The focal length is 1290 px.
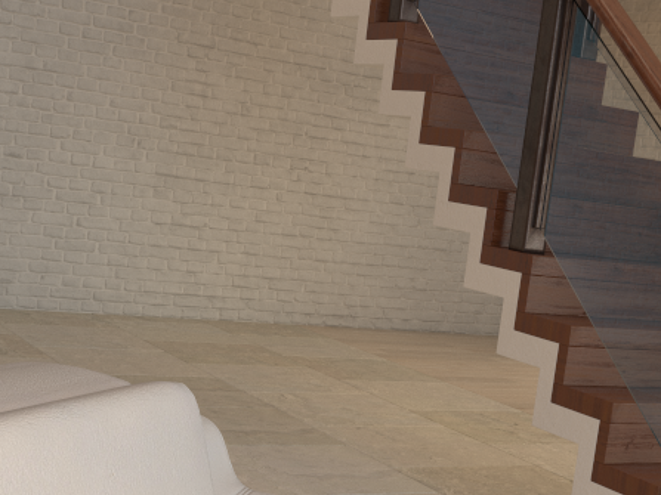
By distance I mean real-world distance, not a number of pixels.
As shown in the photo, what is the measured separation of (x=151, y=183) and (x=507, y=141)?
4238 mm

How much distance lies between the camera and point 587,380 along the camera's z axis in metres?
4.01

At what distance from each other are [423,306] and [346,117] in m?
1.47

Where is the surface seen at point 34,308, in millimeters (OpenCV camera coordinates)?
(-1771, 382, 8049)

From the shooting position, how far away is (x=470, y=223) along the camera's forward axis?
450 cm

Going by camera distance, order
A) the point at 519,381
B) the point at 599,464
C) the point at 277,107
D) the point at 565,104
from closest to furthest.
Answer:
the point at 599,464 < the point at 565,104 < the point at 519,381 < the point at 277,107

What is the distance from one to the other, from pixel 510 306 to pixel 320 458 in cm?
113

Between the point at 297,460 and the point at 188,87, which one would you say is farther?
the point at 188,87

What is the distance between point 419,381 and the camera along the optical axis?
7058mm

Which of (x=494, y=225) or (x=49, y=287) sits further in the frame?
(x=49, y=287)

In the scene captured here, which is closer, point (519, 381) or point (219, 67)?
point (519, 381)

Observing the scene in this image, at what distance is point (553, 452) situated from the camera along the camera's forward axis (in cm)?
555

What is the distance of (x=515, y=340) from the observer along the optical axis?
4.21 m

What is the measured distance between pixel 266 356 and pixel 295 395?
3.62 ft

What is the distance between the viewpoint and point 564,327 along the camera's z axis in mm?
3985

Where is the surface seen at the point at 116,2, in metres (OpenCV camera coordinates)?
(-1.25, -1.43, 8.08)

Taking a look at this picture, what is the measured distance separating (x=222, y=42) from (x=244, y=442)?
3910mm

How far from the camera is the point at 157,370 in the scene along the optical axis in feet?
21.3

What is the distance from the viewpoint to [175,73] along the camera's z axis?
8.29 meters

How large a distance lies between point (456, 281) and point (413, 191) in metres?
0.76

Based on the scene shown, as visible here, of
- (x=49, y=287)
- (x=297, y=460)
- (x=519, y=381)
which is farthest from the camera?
(x=49, y=287)

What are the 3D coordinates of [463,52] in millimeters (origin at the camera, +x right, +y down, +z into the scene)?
(481, -693, 4710)

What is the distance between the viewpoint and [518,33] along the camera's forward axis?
442cm
